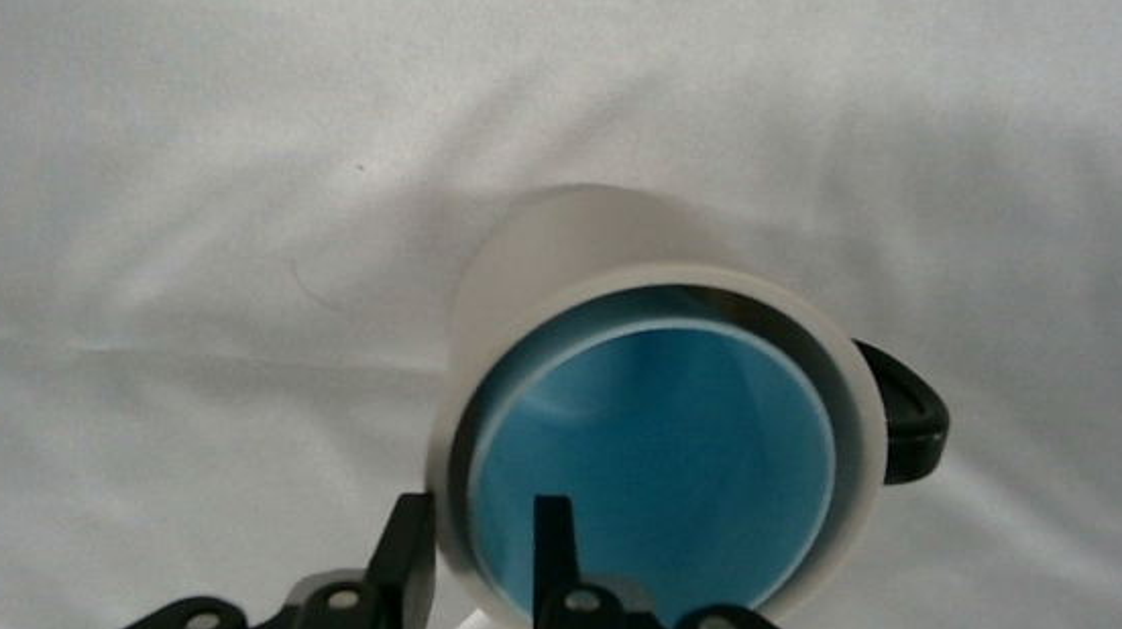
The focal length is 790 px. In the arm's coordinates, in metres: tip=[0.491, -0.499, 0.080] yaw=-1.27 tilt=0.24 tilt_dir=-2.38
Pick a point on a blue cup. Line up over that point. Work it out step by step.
Blue cup: pixel (681, 434)
Where the gripper would land: (482, 563)
Gap right in the picture ≈ 0.055 m
Gap up in the picture ≈ 0.002 m
Picture right, in the arm's axes = (cos(yaw), sin(yaw)) = (cos(-1.27), sin(-1.27)) = (0.296, -0.955)
Picture up, in the arm's axes = (-sin(yaw), cos(yaw)) = (0.955, 0.296)
Move = gap right × picture right + gap up × picture up = 0.055 × (0.296, -0.955) + 0.002 × (0.955, 0.296) = (0.018, -0.052) m
Goal = tip + move = (0.491, -0.499) + (0.018, -0.052) = (0.509, -0.551) m
Length of the move = √(0.018² + (-0.052)²) = 0.055 m
Already lined up (within 0.02 m)? 0.055 ≥ 0.02, so no
